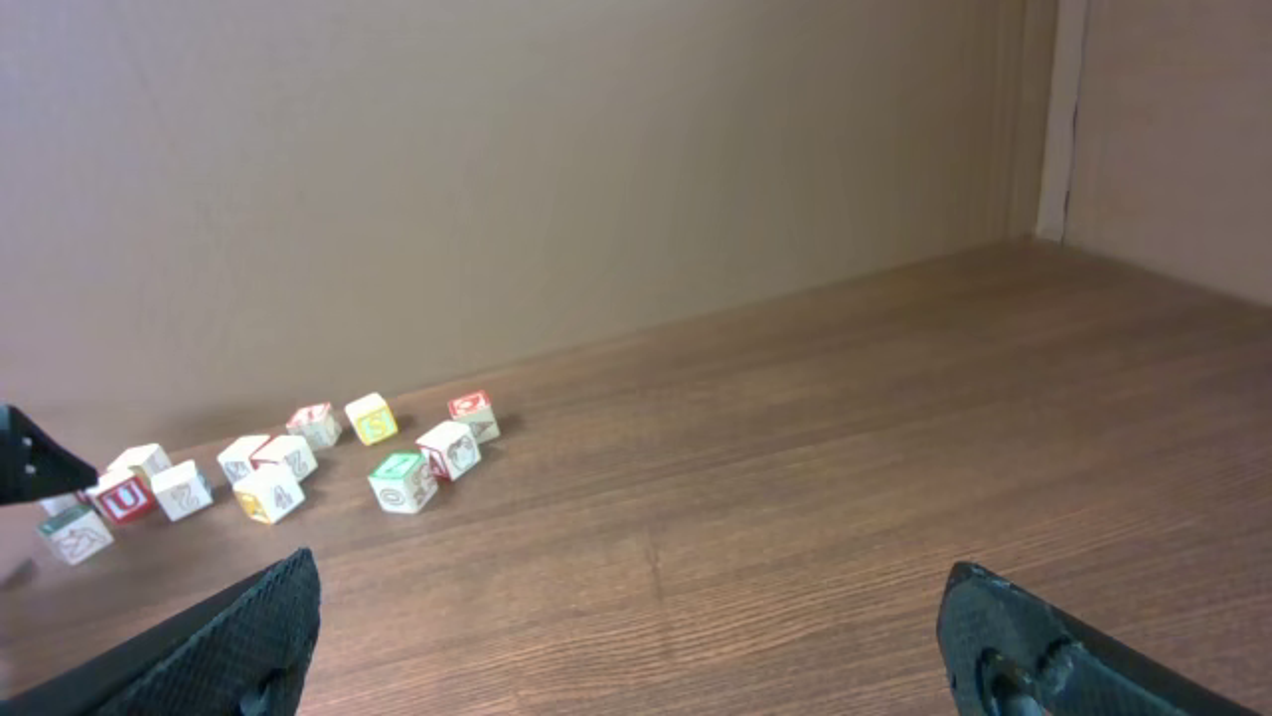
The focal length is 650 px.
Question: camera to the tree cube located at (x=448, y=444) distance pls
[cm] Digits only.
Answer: 45.8

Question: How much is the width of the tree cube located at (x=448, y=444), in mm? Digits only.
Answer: 34

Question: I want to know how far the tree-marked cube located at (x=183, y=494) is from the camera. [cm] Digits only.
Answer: 49.0

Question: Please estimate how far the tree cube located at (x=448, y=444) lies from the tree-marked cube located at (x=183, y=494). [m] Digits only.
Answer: 0.220

